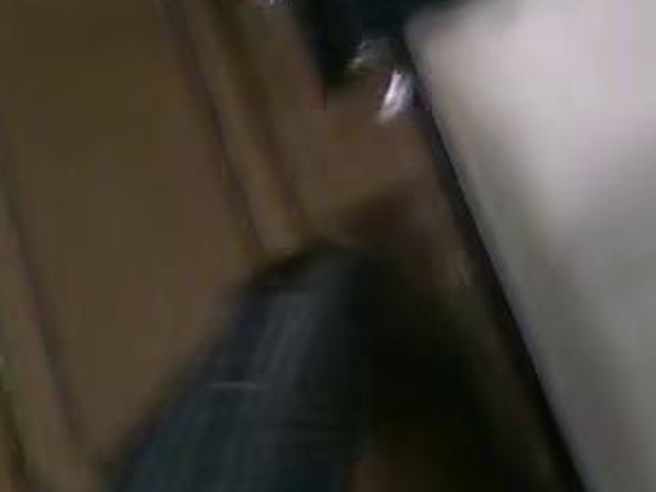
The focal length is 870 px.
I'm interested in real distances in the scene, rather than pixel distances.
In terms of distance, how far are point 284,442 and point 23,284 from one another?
0.185 ft

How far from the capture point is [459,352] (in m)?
0.100

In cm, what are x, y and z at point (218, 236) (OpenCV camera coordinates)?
(-1.3, -0.1, 11.0)

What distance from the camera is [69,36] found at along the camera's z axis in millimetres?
120

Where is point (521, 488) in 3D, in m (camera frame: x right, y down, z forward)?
(0.021, 0.026, 0.092)

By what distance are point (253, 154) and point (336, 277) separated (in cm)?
2.9

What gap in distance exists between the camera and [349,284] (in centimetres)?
9.3

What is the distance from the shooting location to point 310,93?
0.113 metres

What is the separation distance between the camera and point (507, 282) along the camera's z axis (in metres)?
0.106

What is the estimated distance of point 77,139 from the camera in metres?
0.116

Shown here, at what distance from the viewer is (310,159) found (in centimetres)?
11.1

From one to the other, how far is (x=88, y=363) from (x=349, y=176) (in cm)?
3.9

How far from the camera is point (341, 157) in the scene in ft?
0.363

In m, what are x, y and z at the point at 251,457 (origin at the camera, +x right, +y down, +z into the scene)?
(-0.006, 0.016, 0.066)

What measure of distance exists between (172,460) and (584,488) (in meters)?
0.049

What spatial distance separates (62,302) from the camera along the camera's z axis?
0.111 meters

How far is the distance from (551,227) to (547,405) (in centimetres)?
2.4
